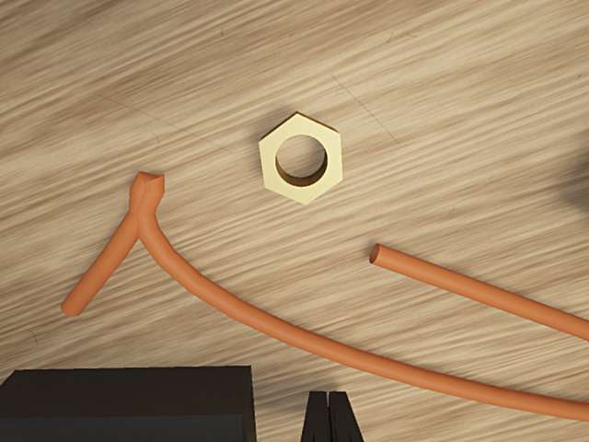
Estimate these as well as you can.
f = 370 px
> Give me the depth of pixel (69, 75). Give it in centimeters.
That's 9.1 centimeters.
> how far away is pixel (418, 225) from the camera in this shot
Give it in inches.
About 4.2 inches from the camera.
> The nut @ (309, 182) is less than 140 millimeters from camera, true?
yes
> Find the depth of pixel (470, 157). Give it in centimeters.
It's about 9.9 centimeters away.
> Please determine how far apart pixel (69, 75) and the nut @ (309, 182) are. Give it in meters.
About 0.065 meters, straight-line.
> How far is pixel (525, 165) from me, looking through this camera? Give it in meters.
Roughly 0.100 meters from the viewpoint.
